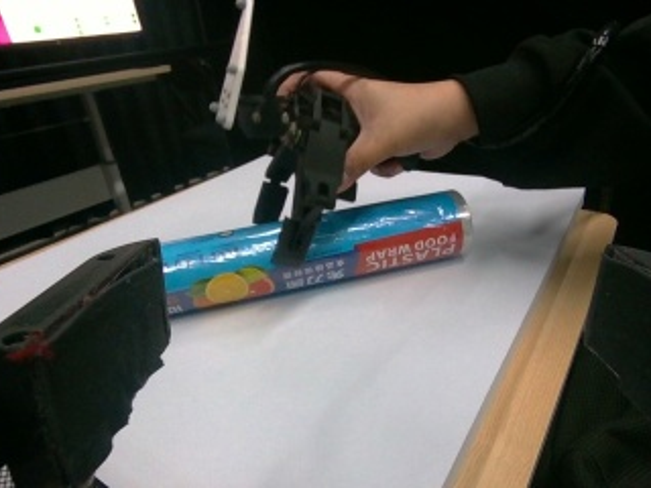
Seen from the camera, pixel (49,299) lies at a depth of 71 millimetres.
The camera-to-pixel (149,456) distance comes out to 249 millimetres.
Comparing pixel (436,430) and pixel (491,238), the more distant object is pixel (491,238).
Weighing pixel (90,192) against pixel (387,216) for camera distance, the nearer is pixel (387,216).
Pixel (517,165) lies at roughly 352 millimetres from the camera.
